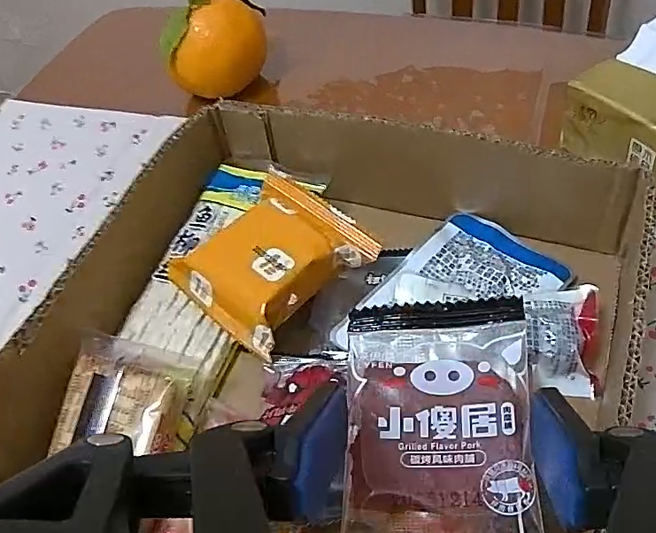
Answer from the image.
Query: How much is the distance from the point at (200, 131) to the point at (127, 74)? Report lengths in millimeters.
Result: 238 millimeters.
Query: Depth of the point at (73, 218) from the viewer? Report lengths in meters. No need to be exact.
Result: 0.44 meters.
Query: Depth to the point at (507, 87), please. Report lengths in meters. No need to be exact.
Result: 0.47 meters.
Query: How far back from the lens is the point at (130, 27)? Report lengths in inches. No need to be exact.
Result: 25 inches.
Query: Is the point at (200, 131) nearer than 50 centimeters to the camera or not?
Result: Yes.
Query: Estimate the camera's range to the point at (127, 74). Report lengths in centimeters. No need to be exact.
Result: 56 centimeters.
